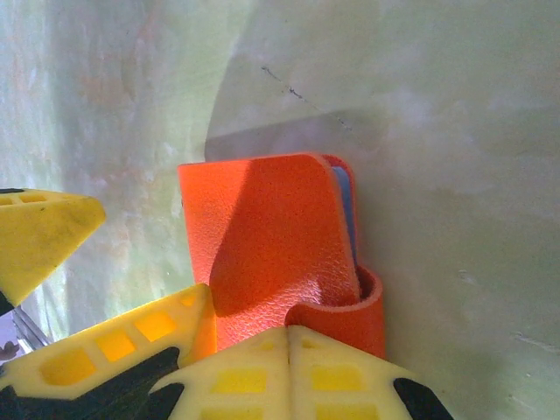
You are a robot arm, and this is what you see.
1. Say whether the spot at x=16, y=174 is located less than 22 centimetres from the camera that shot this. (Y/N)
N.
2. Determine whether the spot at x=149, y=215 is positioned at a distance of less than 40 centimetres from the camera. (Y/N)
Y.
3. how far away is the spot at x=297, y=110 from the camera in this shot
The spot at x=297, y=110 has a depth from the camera of 9.8 centimetres.
4. The spot at x=149, y=215 and the spot at x=308, y=388: distance?
Going straight from the spot at x=149, y=215 to the spot at x=308, y=388 covers 13.4 centimetres.
5. From the camera's point of view, is the spot at x=46, y=208 or the spot at x=331, y=221 farther away?
Between the spot at x=331, y=221 and the spot at x=46, y=208, the object deeper in the scene is the spot at x=46, y=208.
6. Identify whichever of the spot at x=101, y=108 and the spot at x=308, y=388 lies farther from the camera.
For the spot at x=101, y=108 versus the spot at x=308, y=388, the deeper object is the spot at x=101, y=108.
